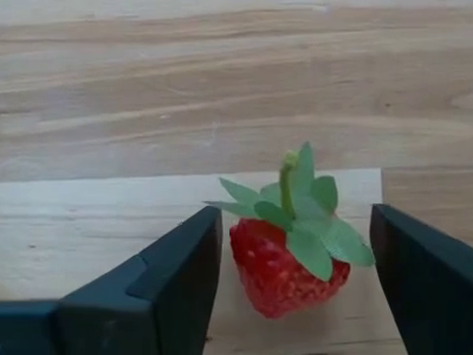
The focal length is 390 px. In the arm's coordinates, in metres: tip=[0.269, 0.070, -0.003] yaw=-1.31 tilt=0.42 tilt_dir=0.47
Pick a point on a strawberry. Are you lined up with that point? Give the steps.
Strawberry: pixel (282, 266)
Spot straight below the gripper: (302, 222)
Error right in the image ≈ -0.005 m
Error up in the image ≈ -0.010 m
Image right, in the arm's axes = (cos(yaw), sin(yaw)) = (cos(-1.31), sin(-1.31)) = (0.258, -0.966)
Image up, in the arm's axes = (-sin(yaw), cos(yaw)) = (0.966, 0.258)
Move = error right × image right + error up × image up = -0.005 × (0.258, -0.966) + (-0.010) × (0.966, 0.258) = (-0.011, 0.002) m
New position = tip + move = (0.269, 0.070) + (-0.011, 0.002) = (0.258, 0.072) m
Length of the move = √((-0.011)² + 0.002²) = 0.011 m
Lined up (within 0.02 m)? 0.011 < 0.02, so yes
